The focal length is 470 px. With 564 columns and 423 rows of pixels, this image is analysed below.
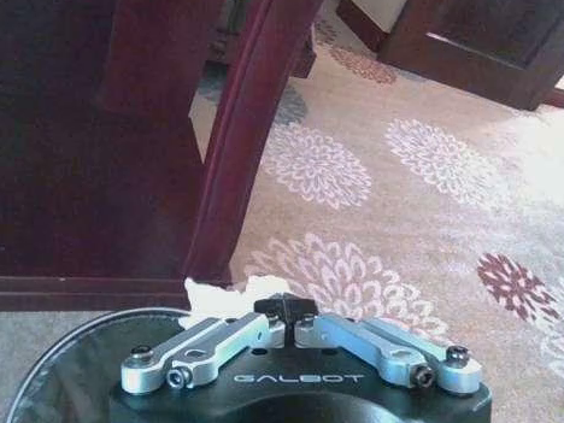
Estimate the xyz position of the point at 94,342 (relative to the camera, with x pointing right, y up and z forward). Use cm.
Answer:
(-15.7, -11.0, 38.9)

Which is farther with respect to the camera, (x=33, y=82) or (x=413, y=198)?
(x=413, y=198)

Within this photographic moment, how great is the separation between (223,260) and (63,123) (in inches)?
15.50

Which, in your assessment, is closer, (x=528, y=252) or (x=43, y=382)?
(x=43, y=382)

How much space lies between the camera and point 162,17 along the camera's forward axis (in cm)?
80.5

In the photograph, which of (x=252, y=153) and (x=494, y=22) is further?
(x=494, y=22)

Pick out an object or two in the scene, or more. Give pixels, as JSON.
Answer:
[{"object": "crumpled white scrap", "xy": [219, 294]}]

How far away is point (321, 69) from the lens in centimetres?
166.4

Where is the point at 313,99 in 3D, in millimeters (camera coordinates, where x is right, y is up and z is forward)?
(98, 348, 1458)

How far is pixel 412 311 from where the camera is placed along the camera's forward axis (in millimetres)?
930

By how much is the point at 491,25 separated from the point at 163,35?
5.328ft

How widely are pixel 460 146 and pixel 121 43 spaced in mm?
1214

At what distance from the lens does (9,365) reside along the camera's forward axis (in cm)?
57.1

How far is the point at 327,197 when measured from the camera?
1.098 m

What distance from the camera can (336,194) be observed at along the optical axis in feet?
3.682

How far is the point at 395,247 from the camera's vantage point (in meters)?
1.062

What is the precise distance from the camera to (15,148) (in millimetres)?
736

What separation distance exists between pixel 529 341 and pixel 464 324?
0.159 m
